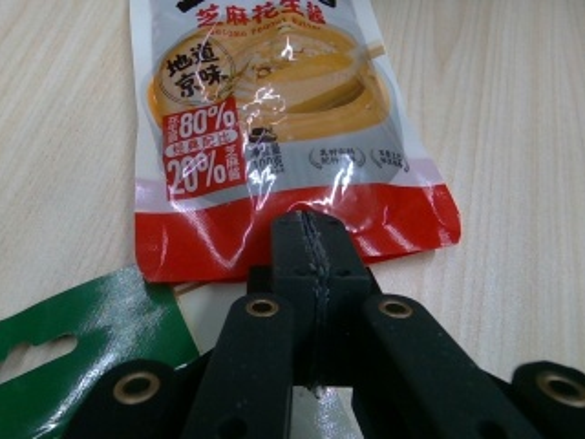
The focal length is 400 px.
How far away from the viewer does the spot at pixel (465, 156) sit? I'd estimate 14.0 centimeters.
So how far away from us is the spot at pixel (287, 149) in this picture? The depth is 10.8 centimeters.
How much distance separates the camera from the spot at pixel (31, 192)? Close to 10.9 centimeters.
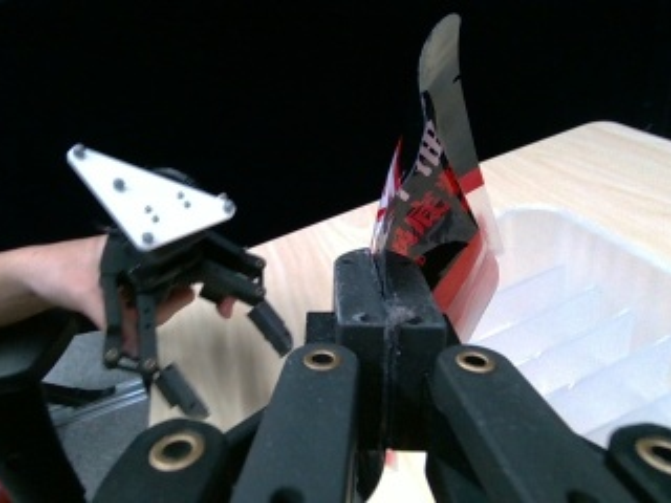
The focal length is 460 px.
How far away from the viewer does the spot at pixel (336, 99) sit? I'd estimate 104.2 centimeters.
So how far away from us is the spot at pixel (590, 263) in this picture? The depth is 29.1 centimeters.
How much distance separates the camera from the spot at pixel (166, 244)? Close to 28.4 centimeters.
